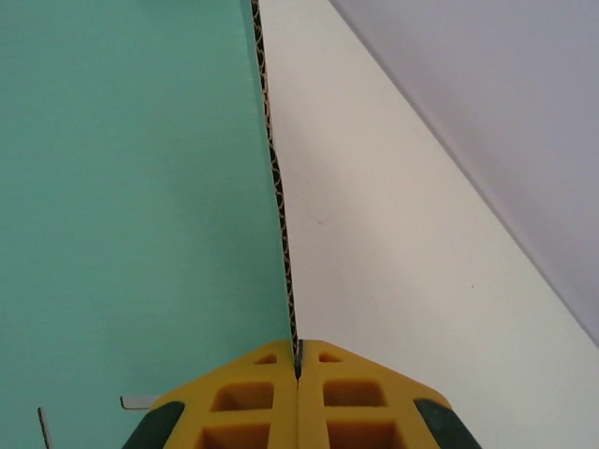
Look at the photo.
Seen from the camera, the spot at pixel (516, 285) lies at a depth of three hundred ninety-two millimetres.
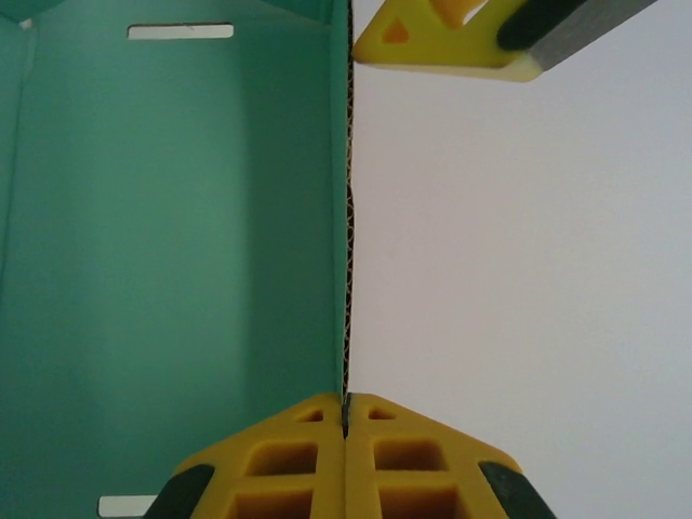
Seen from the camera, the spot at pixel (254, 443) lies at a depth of seventy millimetres.
